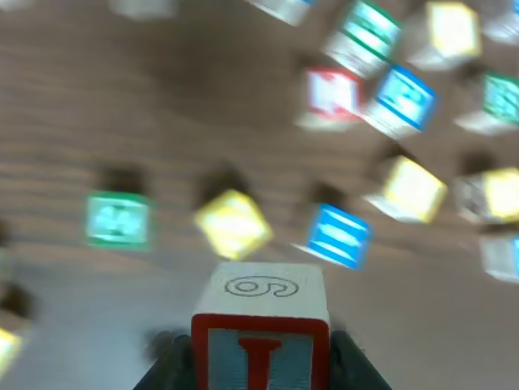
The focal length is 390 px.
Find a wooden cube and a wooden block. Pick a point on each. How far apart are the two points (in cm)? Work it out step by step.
Wooden cube: at (361, 44), depth ≈ 24.9 cm
Wooden block: at (231, 222), depth ≈ 23.0 cm
Difference across the image ≈ 13.9 cm
Depth difference = 24.9 - 23.0 = 1.9 cm
Straight-line distance = √(difference across the image² + depth difference²) = √(13.9² + 1.9²) = 14.0 cm
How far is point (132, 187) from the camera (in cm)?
24.7
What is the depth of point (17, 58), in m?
0.23
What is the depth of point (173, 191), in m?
0.25
